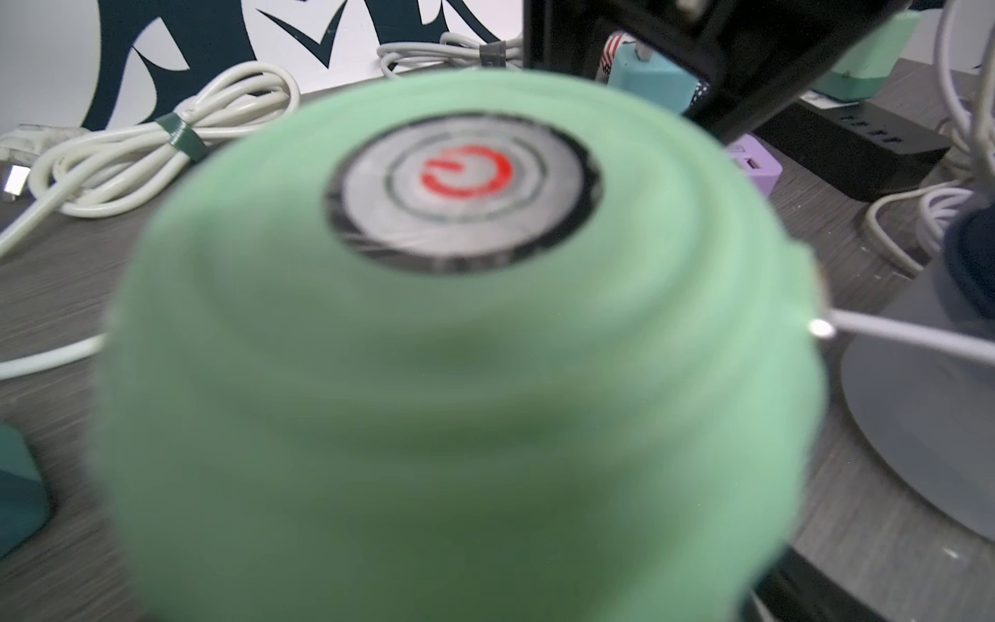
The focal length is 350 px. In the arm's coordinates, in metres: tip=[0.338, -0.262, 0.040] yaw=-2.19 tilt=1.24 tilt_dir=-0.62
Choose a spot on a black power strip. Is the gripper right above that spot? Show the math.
Black power strip: at (850, 145)
Where the gripper would land: (507, 522)
Gap right in the image ≈ 0.224 m
Gap up in the image ≈ 0.192 m
Image right, in the arm's axes = (cos(yaw), sin(yaw)) = (cos(-2.19), sin(-2.19)) = (-0.580, -0.814)
Image up, in the arm's axes = (-sin(yaw), cos(yaw)) = (0.814, -0.580)
Move = gap right · image right + gap up · image up = 0.224 · (-0.580, -0.814) + 0.192 · (0.814, -0.580) = (0.026, -0.294) m
Target = tip + move = (0.338, -0.262) + (0.026, -0.294) = (0.364, -0.556) m
Distance to move = √(0.026² + (-0.294)²) = 0.295 m
Lined up (within 0.02 m)? 0.295 ≥ 0.02, so no
